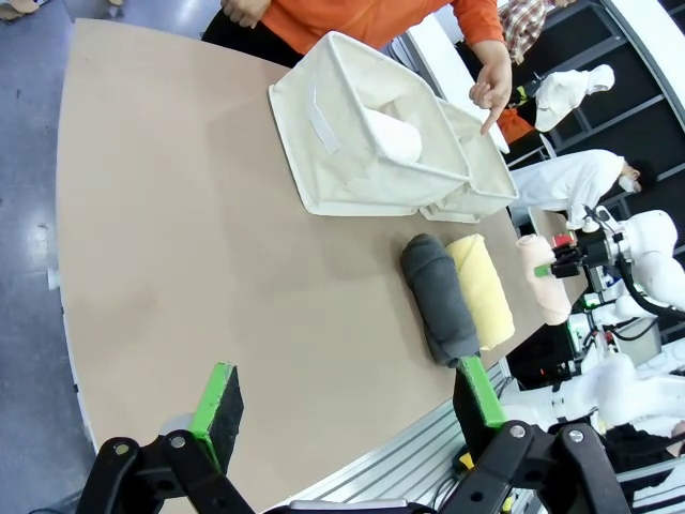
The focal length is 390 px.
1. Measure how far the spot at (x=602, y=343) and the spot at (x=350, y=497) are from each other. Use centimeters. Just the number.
236.7
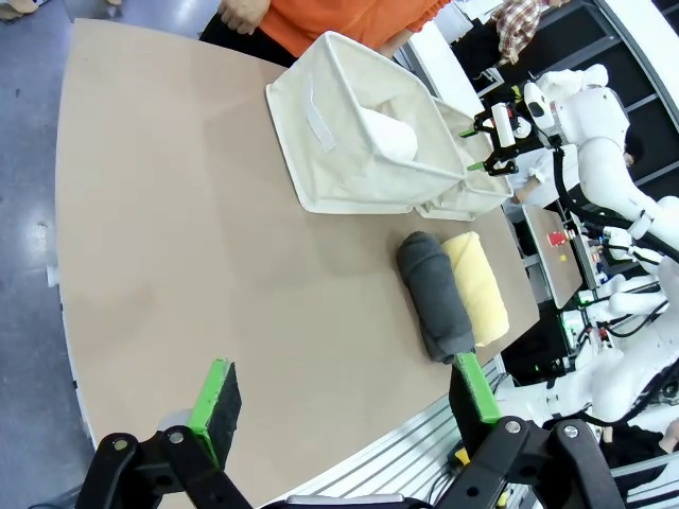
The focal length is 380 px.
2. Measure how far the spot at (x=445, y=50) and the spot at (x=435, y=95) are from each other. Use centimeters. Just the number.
65.4
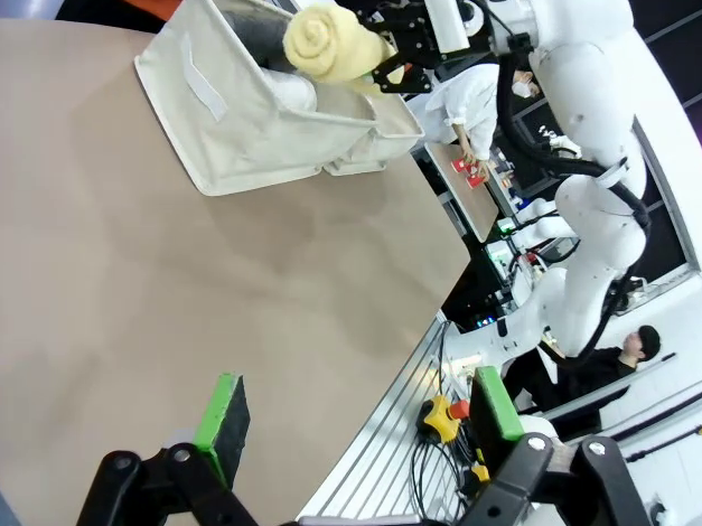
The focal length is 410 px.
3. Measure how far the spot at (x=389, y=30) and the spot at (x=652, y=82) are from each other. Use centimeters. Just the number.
406.8
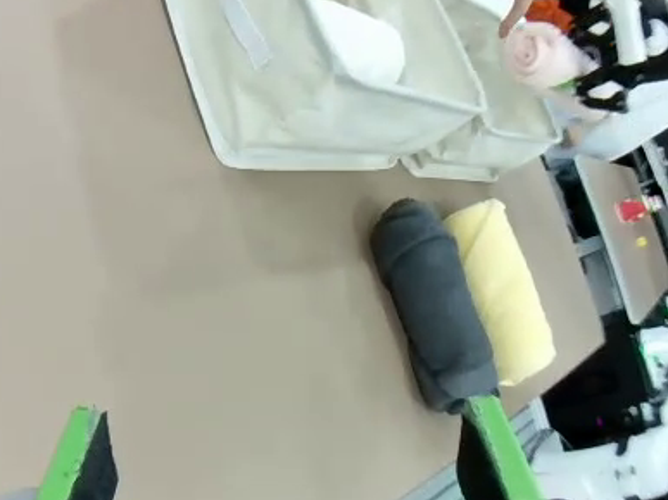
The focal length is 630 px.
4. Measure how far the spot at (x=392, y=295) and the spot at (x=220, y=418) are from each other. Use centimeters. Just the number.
24.9
